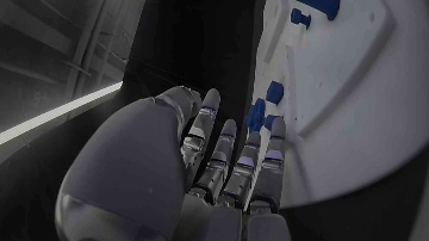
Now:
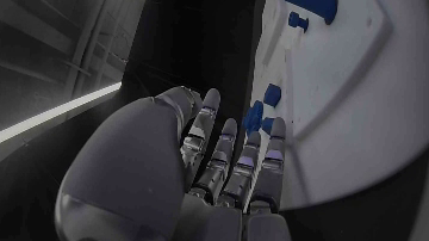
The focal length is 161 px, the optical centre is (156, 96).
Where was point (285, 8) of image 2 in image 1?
[287, 5]
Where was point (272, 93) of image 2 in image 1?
[274, 91]
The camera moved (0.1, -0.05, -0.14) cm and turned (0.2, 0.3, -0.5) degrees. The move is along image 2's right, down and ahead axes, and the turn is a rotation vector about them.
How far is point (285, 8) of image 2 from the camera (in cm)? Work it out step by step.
Match in image 1: (287, 5)
Lens distortion: too large to triangulate
Depth ≈ 16.5 cm
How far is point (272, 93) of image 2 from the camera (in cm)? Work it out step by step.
Match in image 1: (274, 91)
Lens distortion: too large to triangulate
Depth ≈ 14.4 cm
